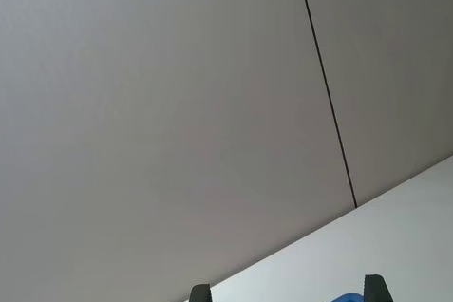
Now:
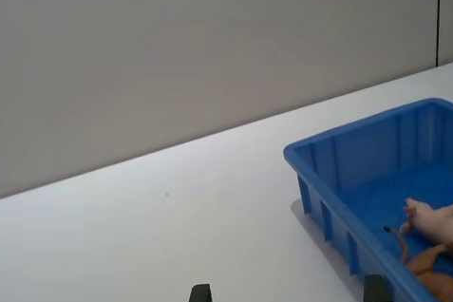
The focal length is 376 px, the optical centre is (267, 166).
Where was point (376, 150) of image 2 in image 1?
out of view
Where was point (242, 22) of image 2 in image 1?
[143, 209]
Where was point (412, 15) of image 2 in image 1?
[321, 166]
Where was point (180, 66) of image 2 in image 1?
[77, 269]
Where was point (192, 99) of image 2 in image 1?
[95, 301]
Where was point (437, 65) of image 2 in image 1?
[355, 205]
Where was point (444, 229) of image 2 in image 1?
out of view
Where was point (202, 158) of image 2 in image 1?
out of view
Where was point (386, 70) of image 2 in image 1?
[307, 221]
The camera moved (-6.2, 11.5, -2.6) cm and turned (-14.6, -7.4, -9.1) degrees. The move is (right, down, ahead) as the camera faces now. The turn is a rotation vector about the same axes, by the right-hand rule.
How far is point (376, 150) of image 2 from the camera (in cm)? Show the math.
Match in image 1: out of view, so can't triangulate
Estimated depth ≈ 38.3 cm
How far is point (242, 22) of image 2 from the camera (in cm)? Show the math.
Match in image 1: (143, 209)
Lens distortion: small
Without the rotation = (143, 209) rotated by (14.6, 7.4, 9.1) degrees = (197, 97)
Parallax in y = 97 - 22 = 75 px
Pixels from centre = 97 - 166 = -69 px
Depth = (focal length × move down - pixels from centre × move ahead) / parallax = (376 × 11.5 - (-69) × (-2.6)) / 75 = (4324 - 179.4) / 75 = 4144.6 / 75 = 55.3 cm
